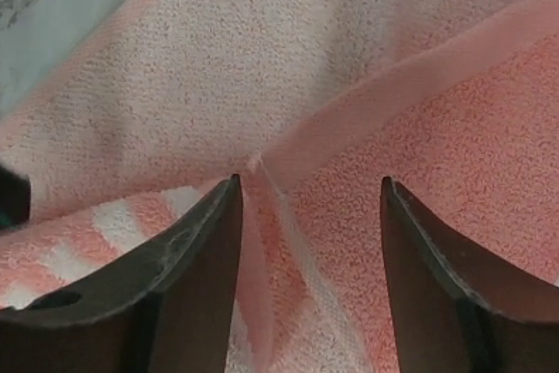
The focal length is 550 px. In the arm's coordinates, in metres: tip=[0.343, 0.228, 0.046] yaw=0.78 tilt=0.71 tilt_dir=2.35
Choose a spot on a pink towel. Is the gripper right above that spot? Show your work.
Pink towel: at (429, 3)
Going straight down, the gripper lands at: (310, 178)
Error right in the picture ~ 0.038 m
Error up in the picture ~ 0.053 m
Picture right, in the arm's axes = (cos(yaw), sin(yaw)) = (cos(0.78), sin(0.78)) = (0.711, 0.703)
Picture up, in the arm's axes = (-sin(yaw), cos(yaw)) = (-0.703, 0.711)
Move = error right * picture right + error up * picture up = 0.038 * (0.711, 0.703) + 0.053 * (-0.703, 0.711) = (-0.010, 0.064) m
Target = tip + move = (0.343, 0.228) + (-0.010, 0.064) = (0.333, 0.292) m
Length of the move = sqrt((-0.010)**2 + 0.064**2) = 0.065 m
Lined up (within 0.02 m)? 0.065 >= 0.02, so no
